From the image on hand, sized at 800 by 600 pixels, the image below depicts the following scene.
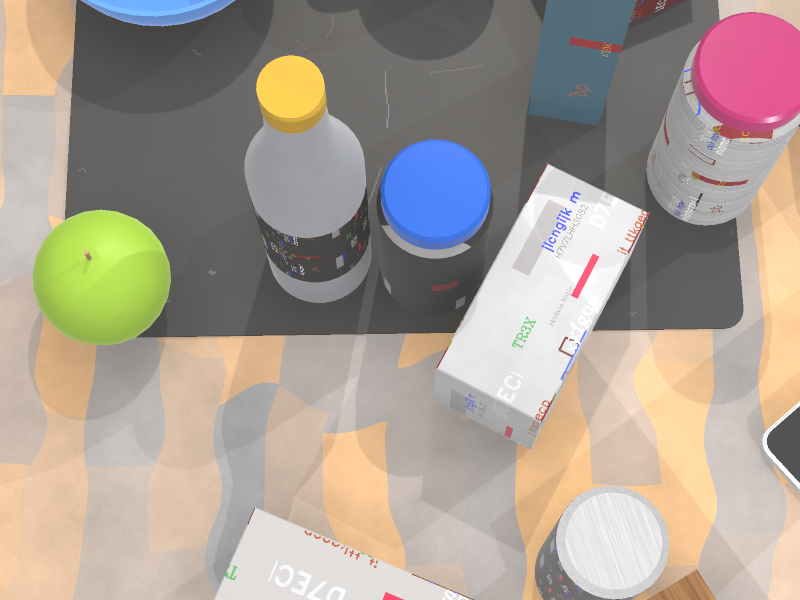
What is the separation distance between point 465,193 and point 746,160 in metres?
0.151

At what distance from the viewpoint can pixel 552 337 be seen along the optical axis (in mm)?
791

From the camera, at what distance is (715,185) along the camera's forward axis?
82.0cm

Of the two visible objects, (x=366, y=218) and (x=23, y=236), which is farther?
(x=23, y=236)

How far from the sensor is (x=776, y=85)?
0.748 meters

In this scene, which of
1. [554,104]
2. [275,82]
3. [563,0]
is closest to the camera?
[275,82]

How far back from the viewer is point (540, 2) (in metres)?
0.929

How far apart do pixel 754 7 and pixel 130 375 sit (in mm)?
439

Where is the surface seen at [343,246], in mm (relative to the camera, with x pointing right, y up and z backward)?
(-30, 28, -794)

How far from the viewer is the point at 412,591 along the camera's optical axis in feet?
2.487

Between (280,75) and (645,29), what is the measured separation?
1.104ft

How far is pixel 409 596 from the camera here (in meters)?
0.757

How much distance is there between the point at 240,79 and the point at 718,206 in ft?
0.968

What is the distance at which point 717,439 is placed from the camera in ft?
2.794

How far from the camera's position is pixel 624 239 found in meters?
0.806

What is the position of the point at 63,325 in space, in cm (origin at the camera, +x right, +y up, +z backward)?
(-18.3, -1.4, -82.1)

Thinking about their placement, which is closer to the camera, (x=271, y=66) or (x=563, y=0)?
(x=271, y=66)
